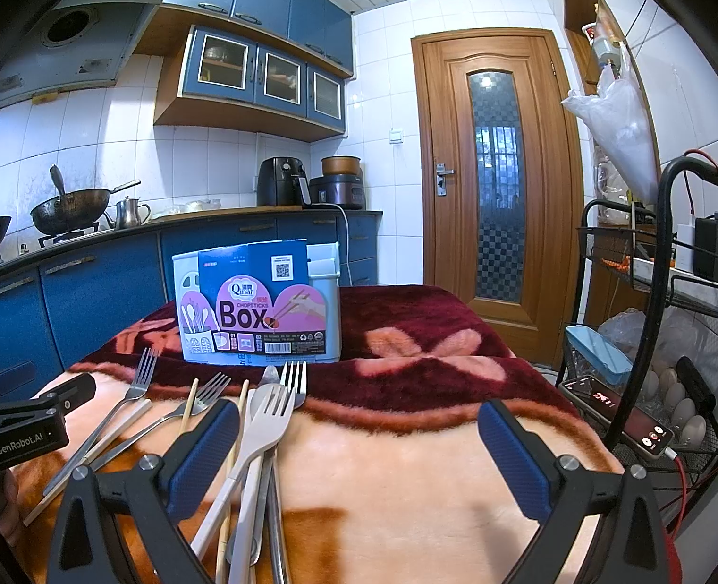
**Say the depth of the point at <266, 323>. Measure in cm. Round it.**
27 centimeters.

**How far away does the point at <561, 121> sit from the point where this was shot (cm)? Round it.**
100 centimeters.

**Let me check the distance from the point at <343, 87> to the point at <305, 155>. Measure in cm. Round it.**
55 centimeters.

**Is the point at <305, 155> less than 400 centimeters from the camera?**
Yes.

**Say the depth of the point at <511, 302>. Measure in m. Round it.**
1.39 meters.

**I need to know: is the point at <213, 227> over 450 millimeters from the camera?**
Yes.

